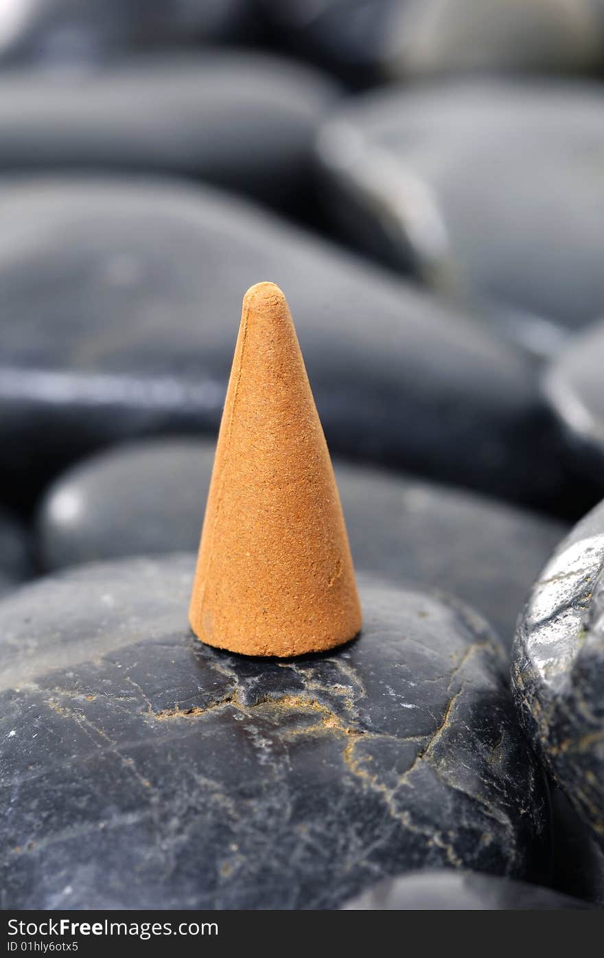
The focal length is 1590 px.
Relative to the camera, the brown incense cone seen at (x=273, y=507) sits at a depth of 11.9 centimetres.
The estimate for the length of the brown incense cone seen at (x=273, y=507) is 2.8 centimetres.
